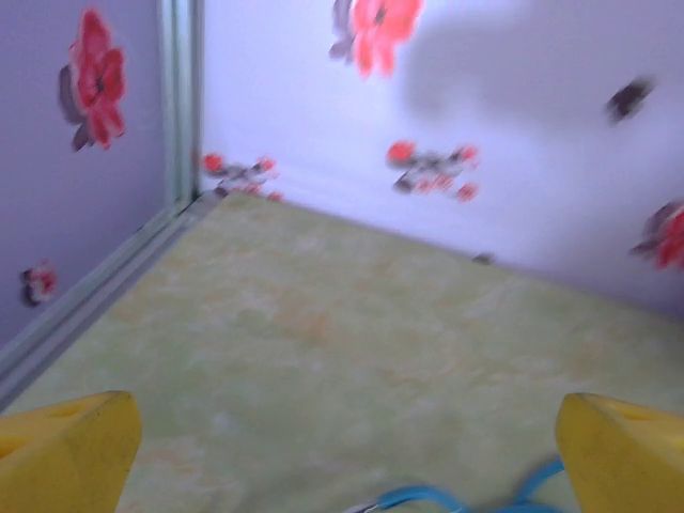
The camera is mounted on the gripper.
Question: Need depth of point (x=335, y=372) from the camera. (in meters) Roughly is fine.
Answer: approx. 0.35 m

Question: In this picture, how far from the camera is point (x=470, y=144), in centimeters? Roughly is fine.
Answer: approx. 47 cm

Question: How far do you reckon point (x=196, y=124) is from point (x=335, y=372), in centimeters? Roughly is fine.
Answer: approx. 36 cm

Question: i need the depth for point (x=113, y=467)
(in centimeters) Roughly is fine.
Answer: approx. 8 cm

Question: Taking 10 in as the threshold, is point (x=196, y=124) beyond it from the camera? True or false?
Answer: true

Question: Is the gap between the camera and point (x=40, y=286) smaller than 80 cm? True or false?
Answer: true

